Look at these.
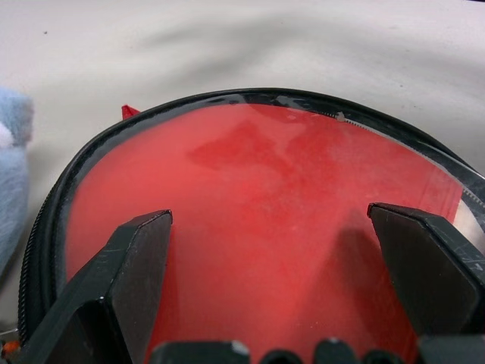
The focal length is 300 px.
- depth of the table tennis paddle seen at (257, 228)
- 11.3 cm.
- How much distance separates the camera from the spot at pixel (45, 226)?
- 10.0 cm.
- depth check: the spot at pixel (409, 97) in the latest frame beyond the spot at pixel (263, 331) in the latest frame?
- Yes.
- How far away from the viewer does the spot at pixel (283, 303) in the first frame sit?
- 9.4 cm.
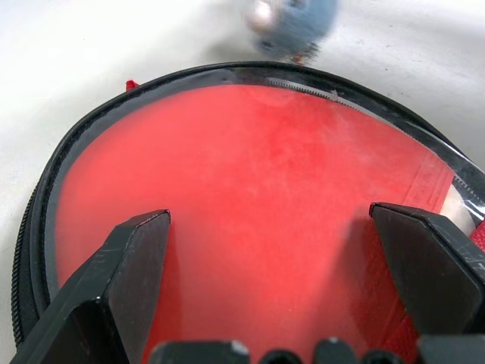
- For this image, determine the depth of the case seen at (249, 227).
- 10.9 cm.
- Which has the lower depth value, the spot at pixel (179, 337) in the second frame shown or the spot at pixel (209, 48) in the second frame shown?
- The spot at pixel (179, 337) in the second frame shown.
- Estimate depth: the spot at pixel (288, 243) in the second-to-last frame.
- 10.8 cm.
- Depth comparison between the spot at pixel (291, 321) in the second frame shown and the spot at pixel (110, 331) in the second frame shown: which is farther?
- The spot at pixel (291, 321) in the second frame shown.
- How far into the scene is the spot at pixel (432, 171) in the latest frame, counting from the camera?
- 12.7 cm.
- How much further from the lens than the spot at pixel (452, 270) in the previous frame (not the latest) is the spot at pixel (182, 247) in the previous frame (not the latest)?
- 4.2 cm.
